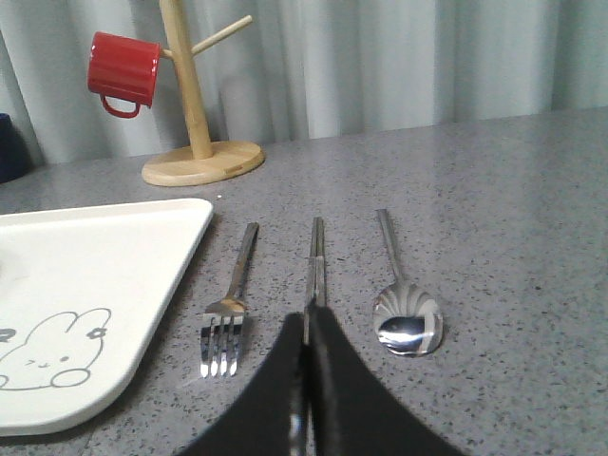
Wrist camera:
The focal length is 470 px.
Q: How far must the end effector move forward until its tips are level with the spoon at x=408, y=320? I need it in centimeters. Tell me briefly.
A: 11.8 centimeters.
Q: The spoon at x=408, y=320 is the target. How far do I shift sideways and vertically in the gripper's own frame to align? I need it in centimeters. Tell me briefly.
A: Shift 5.4 centimeters to the right and 6.9 centimeters down.
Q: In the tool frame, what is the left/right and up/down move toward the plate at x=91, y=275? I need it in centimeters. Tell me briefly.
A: Move 16.2 centimeters to the left and 9.4 centimeters down.
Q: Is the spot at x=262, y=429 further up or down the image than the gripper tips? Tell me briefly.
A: In the image, the spot at x=262, y=429 appears further down.
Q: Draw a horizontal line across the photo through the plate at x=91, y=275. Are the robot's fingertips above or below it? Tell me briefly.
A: The robot's fingertips appear below the plate at x=91, y=275 in the photo.
